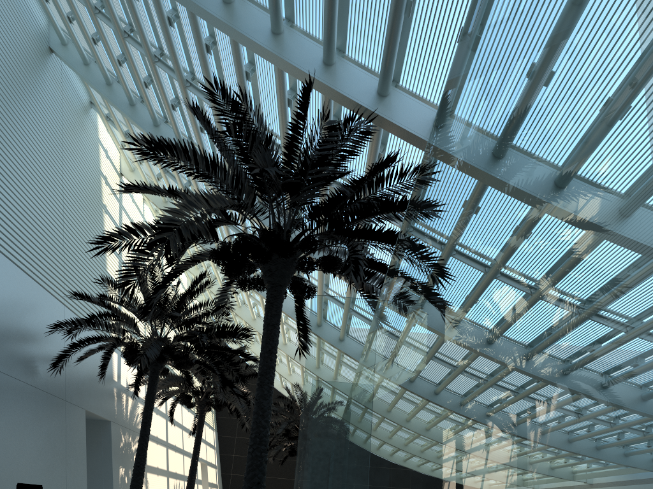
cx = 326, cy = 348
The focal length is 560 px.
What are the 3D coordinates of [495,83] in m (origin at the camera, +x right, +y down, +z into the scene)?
(0.42, -0.65, 1.37)

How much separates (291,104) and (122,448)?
39.9 feet

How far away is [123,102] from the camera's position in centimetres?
1518

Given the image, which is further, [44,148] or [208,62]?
[44,148]

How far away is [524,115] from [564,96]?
0.21 meters

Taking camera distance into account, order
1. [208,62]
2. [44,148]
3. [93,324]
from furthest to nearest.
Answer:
[44,148]
[93,324]
[208,62]

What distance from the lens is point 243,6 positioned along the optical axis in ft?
28.0

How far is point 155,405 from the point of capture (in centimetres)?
2214

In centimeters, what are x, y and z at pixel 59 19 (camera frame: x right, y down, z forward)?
(-746, -919, 1554)

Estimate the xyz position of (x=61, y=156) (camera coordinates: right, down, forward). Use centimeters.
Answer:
(-741, -534, 1555)

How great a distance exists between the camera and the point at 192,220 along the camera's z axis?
250 inches

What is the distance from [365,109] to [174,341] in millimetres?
7532

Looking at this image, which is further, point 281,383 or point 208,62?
point 281,383

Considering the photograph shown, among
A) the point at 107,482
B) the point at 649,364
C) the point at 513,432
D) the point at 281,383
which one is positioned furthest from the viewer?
the point at 281,383

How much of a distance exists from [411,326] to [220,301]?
778 cm

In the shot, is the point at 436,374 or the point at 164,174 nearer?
the point at 436,374

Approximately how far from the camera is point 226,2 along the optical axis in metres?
8.53

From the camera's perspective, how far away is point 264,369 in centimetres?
745

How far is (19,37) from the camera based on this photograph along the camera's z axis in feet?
45.1

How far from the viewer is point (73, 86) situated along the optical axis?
17.3m

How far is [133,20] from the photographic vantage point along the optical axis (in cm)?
1103

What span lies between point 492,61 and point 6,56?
15.1 m

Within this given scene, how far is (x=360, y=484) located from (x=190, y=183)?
16282 millimetres
